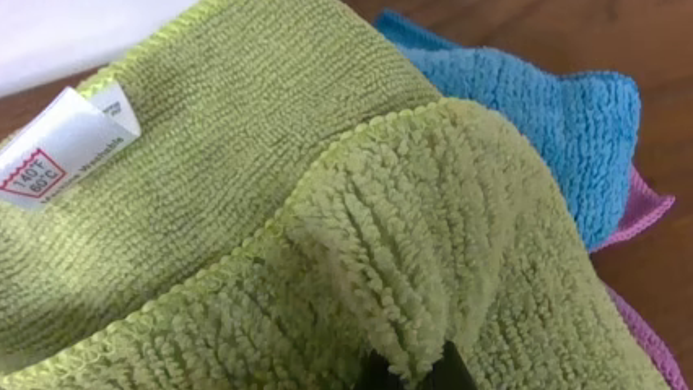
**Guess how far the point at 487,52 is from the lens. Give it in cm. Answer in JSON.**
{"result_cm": 15.0}

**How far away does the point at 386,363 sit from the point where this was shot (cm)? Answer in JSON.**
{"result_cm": 8.3}

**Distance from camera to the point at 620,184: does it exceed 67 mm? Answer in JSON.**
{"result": true}

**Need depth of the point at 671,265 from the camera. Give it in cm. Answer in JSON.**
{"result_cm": 19.7}

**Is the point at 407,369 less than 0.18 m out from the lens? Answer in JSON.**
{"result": true}

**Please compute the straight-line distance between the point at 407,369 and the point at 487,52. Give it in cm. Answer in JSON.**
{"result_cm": 10.2}

